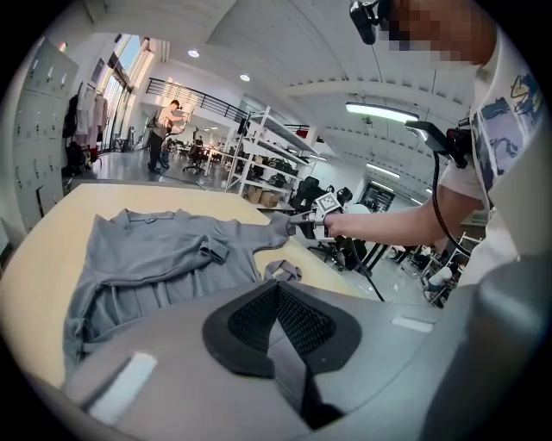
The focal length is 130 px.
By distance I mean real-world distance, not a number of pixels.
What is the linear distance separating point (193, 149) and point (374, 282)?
498.5cm

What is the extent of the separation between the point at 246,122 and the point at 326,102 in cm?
183.5

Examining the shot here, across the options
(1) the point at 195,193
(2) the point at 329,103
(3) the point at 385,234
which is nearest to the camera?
(3) the point at 385,234

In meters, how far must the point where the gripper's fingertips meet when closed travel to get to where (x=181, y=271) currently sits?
0.24

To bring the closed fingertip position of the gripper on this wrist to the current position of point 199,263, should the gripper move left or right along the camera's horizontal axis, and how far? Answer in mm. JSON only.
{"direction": "left", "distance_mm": 184}

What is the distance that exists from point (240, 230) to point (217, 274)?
24.0 centimetres

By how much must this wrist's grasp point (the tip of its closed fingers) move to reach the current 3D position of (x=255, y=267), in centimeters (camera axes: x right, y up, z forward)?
(-5.8, -7.6, 22.0)

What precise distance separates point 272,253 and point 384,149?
4.55m

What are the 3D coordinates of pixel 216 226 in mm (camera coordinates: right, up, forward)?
(-212, -28, 448)

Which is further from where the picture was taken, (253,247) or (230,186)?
(230,186)

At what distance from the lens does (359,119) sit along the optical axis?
2.23 meters

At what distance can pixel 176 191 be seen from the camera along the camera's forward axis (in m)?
0.61

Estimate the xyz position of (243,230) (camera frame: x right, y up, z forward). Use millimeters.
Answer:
(-124, -48, 511)

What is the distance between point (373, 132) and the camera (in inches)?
95.82

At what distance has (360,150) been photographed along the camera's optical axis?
12.402 ft

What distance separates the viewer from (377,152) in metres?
3.24

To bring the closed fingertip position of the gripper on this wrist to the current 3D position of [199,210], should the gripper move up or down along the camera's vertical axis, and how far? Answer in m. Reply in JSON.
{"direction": "up", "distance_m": 0.089}

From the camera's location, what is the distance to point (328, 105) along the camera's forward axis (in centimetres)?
226.4

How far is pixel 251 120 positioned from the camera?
225.0 cm

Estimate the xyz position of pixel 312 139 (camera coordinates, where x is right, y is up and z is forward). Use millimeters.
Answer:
(1118, 2342, 3395)

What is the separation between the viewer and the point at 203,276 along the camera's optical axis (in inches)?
10.02

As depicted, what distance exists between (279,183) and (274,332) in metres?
3.06

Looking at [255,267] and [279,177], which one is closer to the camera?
[255,267]

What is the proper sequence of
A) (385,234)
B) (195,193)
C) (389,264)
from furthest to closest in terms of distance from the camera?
(389,264)
(195,193)
(385,234)

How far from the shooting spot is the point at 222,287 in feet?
0.81

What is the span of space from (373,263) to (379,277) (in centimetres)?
32.6

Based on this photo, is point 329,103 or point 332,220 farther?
point 329,103
